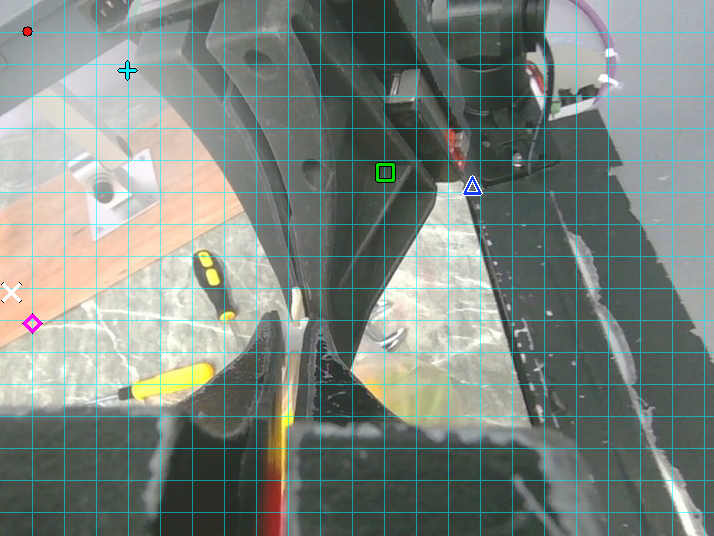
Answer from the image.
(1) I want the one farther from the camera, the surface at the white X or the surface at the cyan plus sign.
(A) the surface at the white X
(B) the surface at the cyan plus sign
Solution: (B)
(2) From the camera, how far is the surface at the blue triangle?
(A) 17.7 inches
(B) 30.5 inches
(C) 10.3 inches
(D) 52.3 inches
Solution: (A)
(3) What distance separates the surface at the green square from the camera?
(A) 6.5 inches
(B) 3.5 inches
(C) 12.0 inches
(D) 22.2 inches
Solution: (A)
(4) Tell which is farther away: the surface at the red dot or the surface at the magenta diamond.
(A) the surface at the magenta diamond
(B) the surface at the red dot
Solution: (A)
